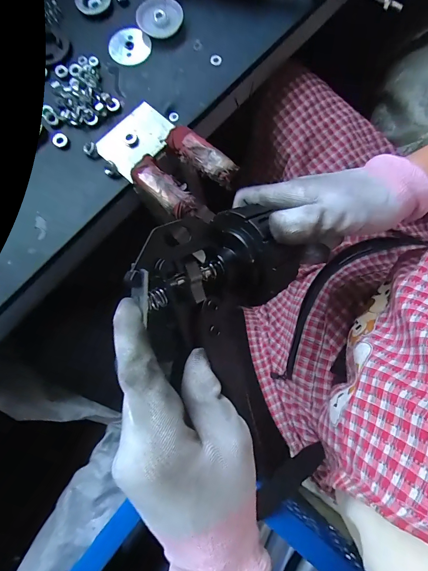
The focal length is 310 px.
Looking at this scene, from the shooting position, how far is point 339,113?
1.257 feet

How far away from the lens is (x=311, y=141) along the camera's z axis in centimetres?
38.1

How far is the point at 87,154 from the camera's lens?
1.060ft

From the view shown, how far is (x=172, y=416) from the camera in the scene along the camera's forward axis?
0.153 meters

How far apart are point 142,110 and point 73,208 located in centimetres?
12.4

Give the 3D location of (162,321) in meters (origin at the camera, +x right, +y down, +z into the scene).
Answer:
(-0.029, 0.021, 0.181)

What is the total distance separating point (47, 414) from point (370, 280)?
0.418 m

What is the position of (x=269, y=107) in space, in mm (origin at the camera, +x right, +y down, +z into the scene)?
(72, -230, 396)

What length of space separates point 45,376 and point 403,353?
0.362 metres

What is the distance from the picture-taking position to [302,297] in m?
0.356

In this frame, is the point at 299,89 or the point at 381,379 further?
the point at 299,89

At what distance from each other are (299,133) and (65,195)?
0.279m

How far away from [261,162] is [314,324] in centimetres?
24.0

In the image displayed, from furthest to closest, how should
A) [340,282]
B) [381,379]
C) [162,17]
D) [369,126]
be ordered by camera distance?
[369,126], [162,17], [340,282], [381,379]

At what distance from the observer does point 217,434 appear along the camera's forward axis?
16.7cm

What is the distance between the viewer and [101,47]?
14.00 inches

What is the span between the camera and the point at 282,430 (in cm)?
34.9

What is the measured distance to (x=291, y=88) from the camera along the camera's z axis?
1.277ft

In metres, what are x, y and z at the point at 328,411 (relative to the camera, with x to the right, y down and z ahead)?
(0.085, 0.094, 0.224)

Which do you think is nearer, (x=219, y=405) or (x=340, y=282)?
(x=219, y=405)

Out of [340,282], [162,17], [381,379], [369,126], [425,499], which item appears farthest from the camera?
[369,126]

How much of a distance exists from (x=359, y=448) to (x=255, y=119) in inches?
15.11

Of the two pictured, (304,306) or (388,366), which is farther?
(304,306)
